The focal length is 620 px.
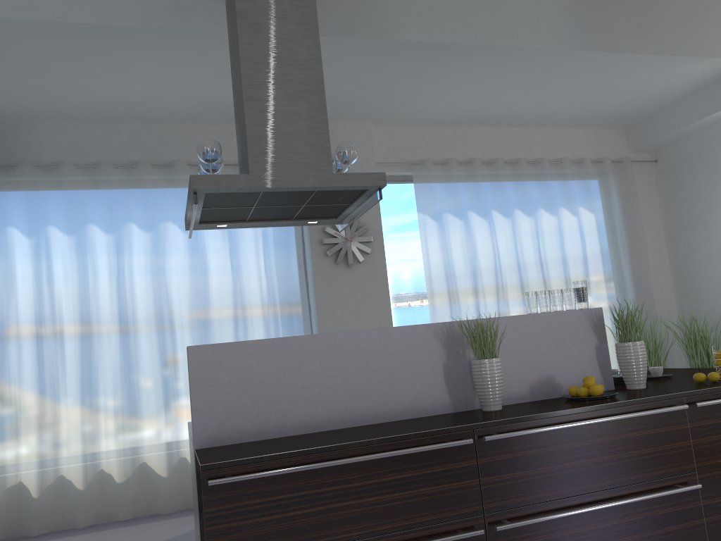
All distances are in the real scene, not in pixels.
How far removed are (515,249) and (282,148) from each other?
416cm

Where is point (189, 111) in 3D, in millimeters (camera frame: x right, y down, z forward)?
(-1554, -1439, 5660)

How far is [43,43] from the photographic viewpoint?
14.0 feet

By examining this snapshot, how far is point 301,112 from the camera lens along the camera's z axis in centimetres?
315

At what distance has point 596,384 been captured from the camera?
3.13 meters

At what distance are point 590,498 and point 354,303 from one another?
3.55 m

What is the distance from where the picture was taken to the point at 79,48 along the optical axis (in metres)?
4.39

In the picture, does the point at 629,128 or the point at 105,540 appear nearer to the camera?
the point at 105,540

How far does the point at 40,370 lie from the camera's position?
518cm

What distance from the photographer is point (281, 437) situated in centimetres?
281

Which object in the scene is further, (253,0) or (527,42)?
(527,42)

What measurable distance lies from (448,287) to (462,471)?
3.95m

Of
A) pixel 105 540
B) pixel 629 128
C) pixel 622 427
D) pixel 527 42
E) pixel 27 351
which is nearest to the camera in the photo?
pixel 622 427

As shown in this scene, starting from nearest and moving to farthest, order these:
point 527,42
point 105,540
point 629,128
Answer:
point 527,42, point 105,540, point 629,128

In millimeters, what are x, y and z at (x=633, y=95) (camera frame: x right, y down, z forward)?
(2804, -1798, 6417)

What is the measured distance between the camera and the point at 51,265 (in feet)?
17.6

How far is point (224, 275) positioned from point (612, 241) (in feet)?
14.3

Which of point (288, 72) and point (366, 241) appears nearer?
point (288, 72)

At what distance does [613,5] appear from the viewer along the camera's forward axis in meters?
3.97

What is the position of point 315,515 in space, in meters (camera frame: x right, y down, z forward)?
(-0.17, 0.92, 2.34)

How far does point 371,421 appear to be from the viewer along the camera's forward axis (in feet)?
9.66

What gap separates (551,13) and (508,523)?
310 cm

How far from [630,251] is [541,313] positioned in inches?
176
